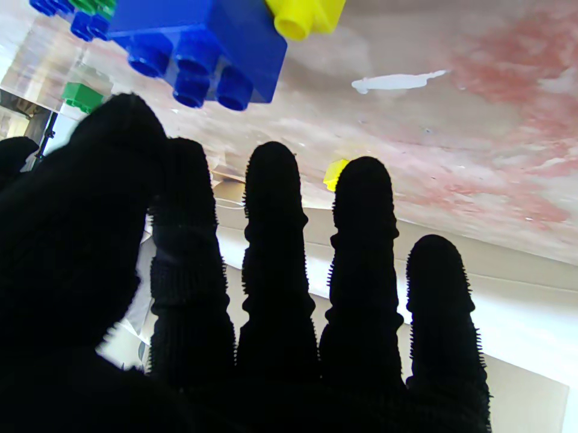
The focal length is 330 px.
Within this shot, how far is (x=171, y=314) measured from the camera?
10.4 cm

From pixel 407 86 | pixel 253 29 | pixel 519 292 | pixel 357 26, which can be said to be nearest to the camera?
pixel 253 29

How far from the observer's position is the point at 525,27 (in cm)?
9.4

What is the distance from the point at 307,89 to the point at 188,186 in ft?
0.334

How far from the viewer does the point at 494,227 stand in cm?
33.9

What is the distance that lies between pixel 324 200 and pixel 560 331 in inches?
11.95

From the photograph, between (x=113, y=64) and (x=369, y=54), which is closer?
(x=369, y=54)

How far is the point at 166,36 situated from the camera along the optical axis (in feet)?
0.260

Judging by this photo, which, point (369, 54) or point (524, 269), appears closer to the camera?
point (369, 54)

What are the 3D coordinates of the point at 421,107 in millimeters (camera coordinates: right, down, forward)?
(60, -50, 156)

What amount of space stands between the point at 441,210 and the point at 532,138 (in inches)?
8.10

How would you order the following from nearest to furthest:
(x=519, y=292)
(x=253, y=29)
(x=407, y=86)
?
(x=253, y=29) → (x=407, y=86) → (x=519, y=292)

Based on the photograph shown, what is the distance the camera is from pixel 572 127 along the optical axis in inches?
5.25

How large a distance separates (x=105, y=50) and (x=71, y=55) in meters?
0.060

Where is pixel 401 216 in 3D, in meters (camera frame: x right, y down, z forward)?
(0.153, 0.001, 0.460)

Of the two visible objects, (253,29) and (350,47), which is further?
(350,47)

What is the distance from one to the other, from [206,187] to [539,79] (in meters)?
0.115

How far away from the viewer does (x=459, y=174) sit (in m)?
0.227

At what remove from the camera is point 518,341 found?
1.204 ft

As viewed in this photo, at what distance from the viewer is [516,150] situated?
167mm

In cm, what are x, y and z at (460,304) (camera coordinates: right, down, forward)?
(6.1, 3.2, 12.2)

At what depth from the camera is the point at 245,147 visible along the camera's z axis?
37.2cm

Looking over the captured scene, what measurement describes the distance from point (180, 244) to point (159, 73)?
52 millimetres
